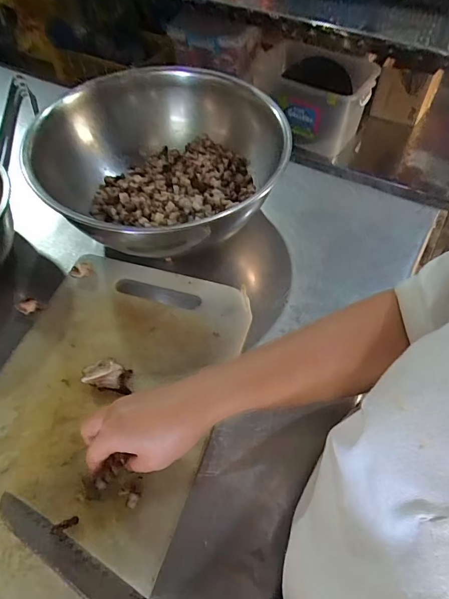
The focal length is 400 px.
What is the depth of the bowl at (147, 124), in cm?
51.7
